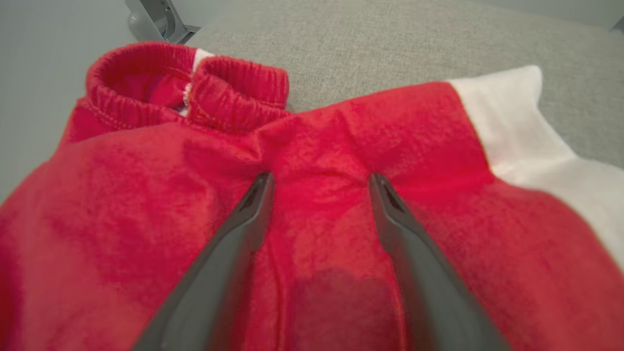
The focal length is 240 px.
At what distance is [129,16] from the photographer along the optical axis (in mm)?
396

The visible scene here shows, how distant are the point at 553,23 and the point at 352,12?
0.15 meters

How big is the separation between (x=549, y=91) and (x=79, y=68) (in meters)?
0.56

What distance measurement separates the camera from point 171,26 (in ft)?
2.11

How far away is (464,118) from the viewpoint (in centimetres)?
9.4

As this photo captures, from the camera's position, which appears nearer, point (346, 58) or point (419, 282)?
point (419, 282)

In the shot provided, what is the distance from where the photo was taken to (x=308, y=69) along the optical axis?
0.15 metres

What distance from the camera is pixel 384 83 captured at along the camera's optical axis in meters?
0.14

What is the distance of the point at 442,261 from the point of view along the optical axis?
0.215ft

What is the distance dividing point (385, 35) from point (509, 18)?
9.9 cm

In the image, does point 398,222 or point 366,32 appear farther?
point 366,32

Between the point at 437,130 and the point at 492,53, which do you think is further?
the point at 492,53

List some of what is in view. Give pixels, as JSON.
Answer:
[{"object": "crumpled red-and-white garment", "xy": [122, 204]}]

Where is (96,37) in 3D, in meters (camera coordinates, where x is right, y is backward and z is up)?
(-0.342, -0.361, 0.208)

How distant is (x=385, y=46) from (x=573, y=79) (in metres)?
0.11

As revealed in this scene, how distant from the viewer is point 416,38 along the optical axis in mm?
161

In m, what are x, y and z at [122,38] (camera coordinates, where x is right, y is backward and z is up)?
(-0.328, -0.398, 0.226)

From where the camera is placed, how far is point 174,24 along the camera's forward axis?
65.3 cm
